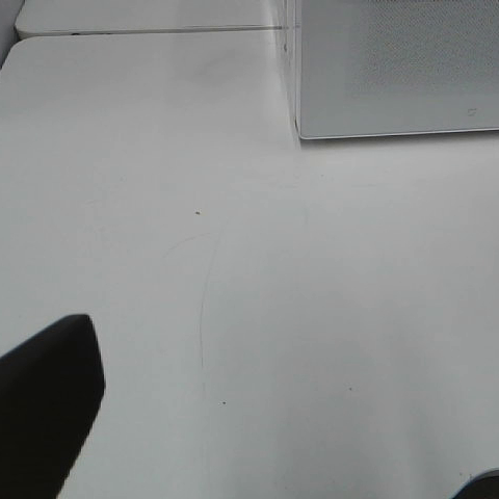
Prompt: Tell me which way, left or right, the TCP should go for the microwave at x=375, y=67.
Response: Right.

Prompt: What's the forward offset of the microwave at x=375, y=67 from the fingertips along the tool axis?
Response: About 389 mm.

